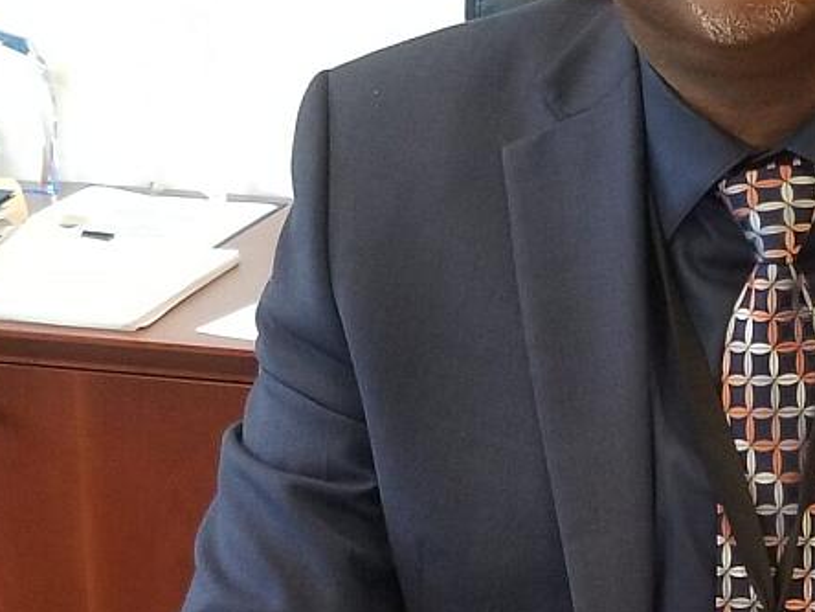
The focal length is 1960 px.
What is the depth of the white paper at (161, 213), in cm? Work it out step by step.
Edges: (46, 209), (258, 223)
True span ≈ 28.6 cm
Span in pixels = √((258 - 46)² + (223 - 209)²) = 212 px
Distance from the camera = focal length · true span / span in pixels = 1960 · 28.6 / 212 = 264.4 cm
